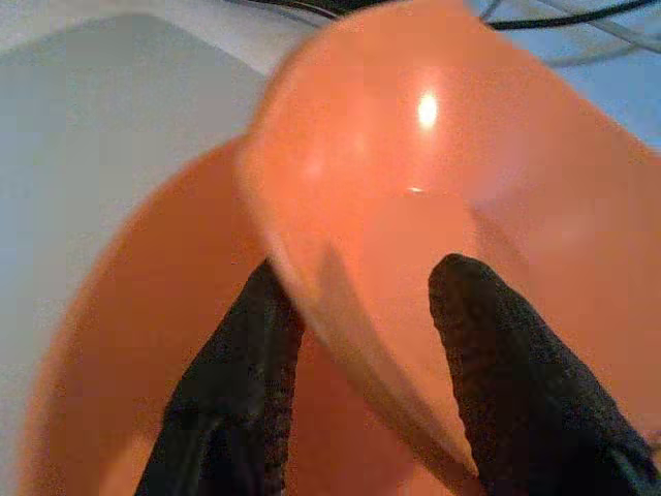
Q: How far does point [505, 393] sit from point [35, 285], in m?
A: Roughly 0.12 m.
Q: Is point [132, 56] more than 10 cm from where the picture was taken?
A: Yes.
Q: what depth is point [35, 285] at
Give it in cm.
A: Roughly 12 cm.
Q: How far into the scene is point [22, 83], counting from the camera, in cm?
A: Roughly 16 cm.
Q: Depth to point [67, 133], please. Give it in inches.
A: Roughly 6 in.
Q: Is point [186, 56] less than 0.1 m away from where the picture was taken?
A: No.
